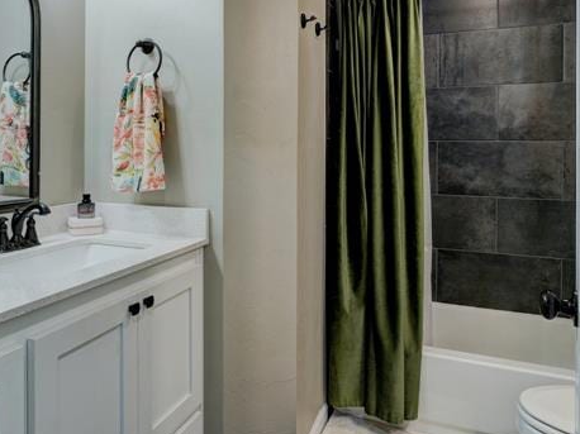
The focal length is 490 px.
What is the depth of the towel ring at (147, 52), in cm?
182.1
